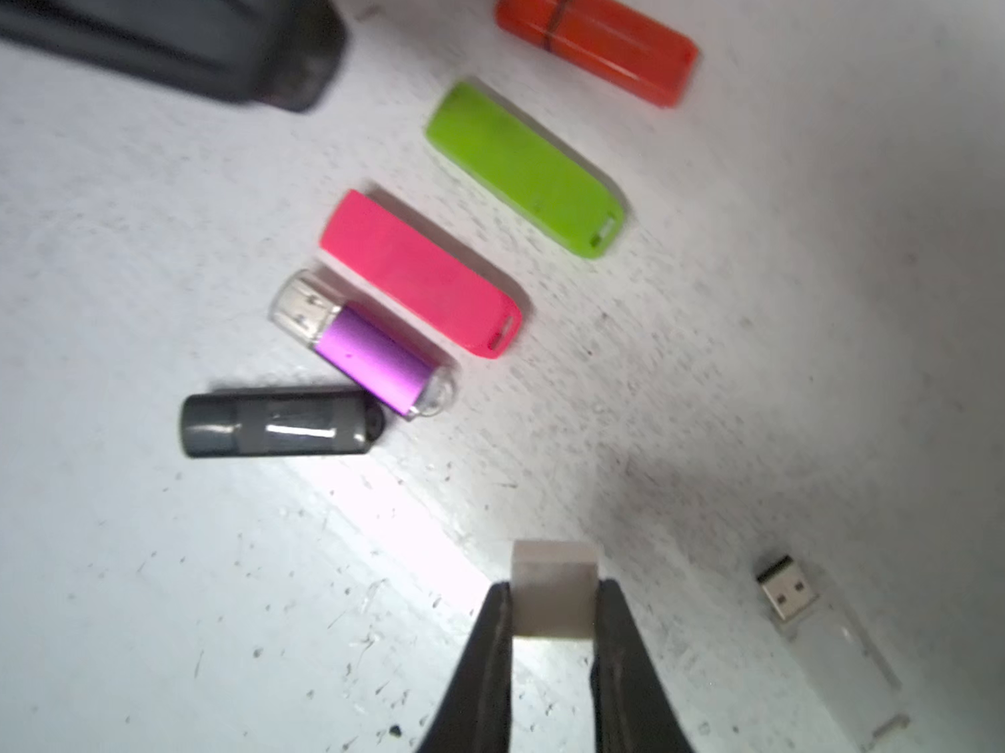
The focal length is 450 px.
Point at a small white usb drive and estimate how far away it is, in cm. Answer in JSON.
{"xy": [847, 671], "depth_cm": 13.3}
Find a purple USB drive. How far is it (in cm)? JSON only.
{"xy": [412, 385], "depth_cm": 12.3}
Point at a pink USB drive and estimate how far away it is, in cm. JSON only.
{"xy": [394, 257], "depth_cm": 12.2}
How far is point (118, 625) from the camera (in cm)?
13.3
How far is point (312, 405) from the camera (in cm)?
12.3
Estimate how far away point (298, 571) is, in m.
0.132
